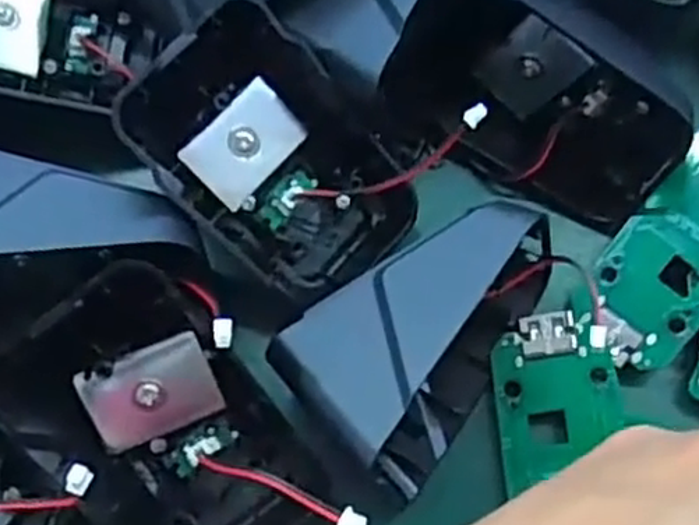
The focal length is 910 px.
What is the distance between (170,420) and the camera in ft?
0.676

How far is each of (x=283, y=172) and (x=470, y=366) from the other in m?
0.066

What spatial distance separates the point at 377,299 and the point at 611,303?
2.51 inches

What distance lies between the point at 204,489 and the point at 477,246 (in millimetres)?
85

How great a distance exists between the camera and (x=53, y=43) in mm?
245

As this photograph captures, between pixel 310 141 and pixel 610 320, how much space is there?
0.086m

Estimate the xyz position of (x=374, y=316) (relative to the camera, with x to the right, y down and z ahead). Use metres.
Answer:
(0.005, 0.011, 0.195)

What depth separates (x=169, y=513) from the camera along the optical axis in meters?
0.212

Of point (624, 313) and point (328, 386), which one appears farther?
point (624, 313)

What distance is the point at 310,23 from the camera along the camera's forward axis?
0.217 meters

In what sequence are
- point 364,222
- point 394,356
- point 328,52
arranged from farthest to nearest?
point 364,222, point 328,52, point 394,356

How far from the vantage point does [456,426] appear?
0.725 feet

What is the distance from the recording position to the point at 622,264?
0.732ft

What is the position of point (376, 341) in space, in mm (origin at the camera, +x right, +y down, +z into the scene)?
(6, 16, 191)

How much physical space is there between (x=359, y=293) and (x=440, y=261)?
0.76 inches

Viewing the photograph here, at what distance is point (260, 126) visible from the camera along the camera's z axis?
0.725 feet

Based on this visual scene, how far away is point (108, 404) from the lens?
20.3 cm

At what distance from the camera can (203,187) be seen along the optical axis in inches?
8.52

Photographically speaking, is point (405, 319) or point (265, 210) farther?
point (265, 210)

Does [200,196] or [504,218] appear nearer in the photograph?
[504,218]

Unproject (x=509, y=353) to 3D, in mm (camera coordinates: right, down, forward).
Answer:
(39, 22, 219)

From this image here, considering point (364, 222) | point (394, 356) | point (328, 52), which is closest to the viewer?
point (394, 356)
